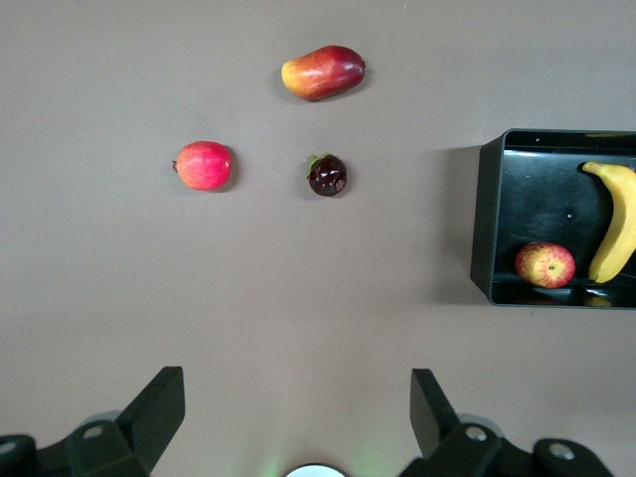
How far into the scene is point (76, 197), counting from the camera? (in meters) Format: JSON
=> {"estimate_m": 0.639}
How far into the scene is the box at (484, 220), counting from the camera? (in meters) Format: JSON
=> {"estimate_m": 0.573}
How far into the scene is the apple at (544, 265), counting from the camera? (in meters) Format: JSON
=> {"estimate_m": 0.560}
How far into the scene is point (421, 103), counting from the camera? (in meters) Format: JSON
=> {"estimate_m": 0.596}
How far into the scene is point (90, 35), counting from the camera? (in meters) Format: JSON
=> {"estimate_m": 0.599}
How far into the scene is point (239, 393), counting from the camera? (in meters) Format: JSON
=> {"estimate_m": 0.680}
